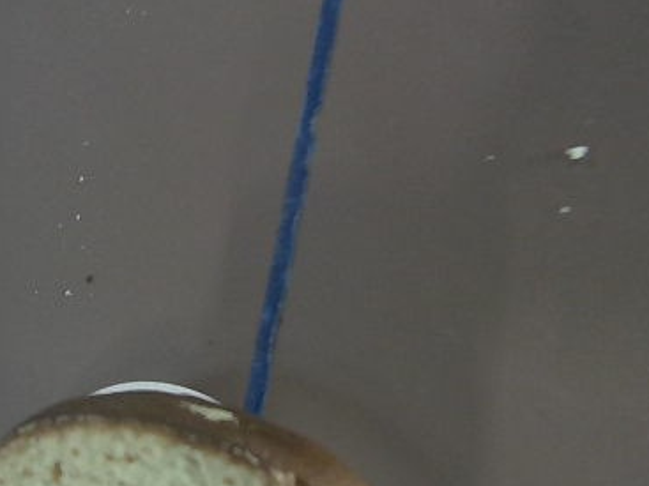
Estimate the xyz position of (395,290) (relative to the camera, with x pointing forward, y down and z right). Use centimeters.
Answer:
(30.7, 1.8, 2.6)

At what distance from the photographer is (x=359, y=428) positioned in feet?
1.017

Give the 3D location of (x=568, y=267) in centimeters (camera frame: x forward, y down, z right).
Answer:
(27.5, 0.8, 7.9)

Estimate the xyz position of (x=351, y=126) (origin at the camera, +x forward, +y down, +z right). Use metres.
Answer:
(0.322, -0.046, 0.010)

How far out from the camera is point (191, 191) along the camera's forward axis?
1.189ft

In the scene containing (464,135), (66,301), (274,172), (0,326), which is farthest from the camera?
(0,326)

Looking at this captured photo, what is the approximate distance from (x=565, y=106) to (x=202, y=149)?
158 mm

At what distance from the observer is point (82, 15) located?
41.3cm

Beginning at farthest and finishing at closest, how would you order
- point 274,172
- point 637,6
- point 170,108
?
point 170,108 > point 274,172 > point 637,6

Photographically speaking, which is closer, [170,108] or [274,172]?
[274,172]

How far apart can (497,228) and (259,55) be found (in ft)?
0.430

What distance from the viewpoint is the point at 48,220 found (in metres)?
0.413

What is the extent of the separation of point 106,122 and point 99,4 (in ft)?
0.211

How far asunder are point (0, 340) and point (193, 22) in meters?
0.198

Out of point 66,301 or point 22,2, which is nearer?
point 66,301

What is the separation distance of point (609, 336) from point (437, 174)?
0.080 meters

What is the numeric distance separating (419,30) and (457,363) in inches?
4.87

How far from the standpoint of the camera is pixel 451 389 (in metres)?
0.293

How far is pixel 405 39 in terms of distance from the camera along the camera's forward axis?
312 mm

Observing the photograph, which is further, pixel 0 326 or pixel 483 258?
pixel 0 326

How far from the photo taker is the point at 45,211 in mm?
415

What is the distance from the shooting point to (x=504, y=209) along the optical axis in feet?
0.944

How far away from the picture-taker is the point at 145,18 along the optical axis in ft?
1.271
